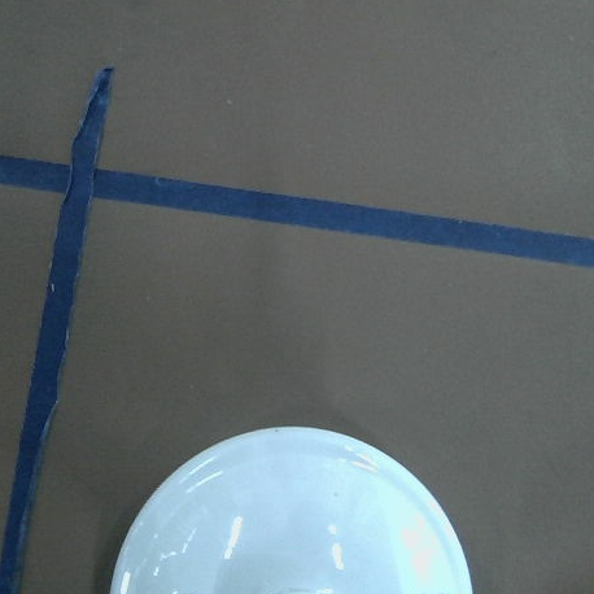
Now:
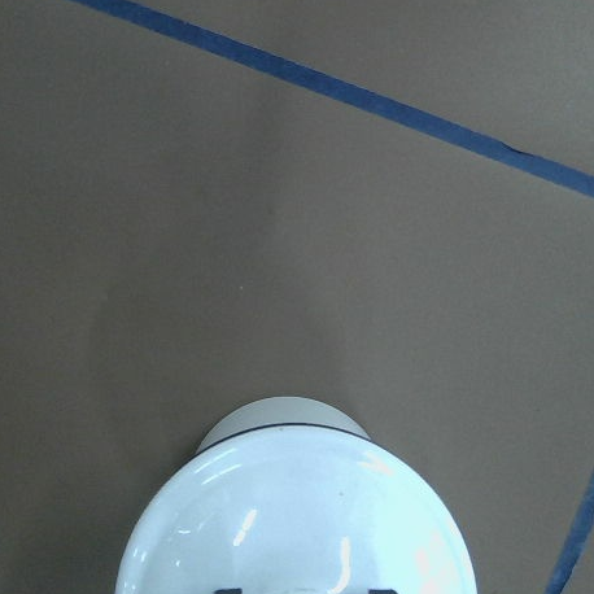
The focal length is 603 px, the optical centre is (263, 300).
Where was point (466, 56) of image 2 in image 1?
out of view
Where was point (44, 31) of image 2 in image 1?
[268, 280]
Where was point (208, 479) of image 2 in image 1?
moved
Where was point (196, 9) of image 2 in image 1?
[477, 201]
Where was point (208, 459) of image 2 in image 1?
moved
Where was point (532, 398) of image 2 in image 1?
out of view
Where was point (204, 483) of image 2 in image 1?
moved
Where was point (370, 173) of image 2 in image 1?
out of view
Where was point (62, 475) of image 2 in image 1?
out of view
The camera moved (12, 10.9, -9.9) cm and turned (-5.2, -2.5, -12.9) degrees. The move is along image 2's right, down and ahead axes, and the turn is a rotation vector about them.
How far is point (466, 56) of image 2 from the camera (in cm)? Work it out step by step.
In image 1: out of view, so can't triangulate
Estimated depth ~ 29.3 cm
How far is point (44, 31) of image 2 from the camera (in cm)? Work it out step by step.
In image 1: (268, 280)
Lens distortion: small
Corrected for the turn = (268, 280) rotated by (5.2, 2.5, 12.9) degrees = (305, 230)
Disparity in x = 305 - 44 = 261 px
Pixels from centre = 305 - 263 = 42 px
Depth = (focal length * move right - pixels from centre * move ahead) / disparity = (603 * 12 - 42 * (-9.9)) / 261 = (7236 - (-415.8)) / 261 = 7651.8 / 261 = 29.3 cm
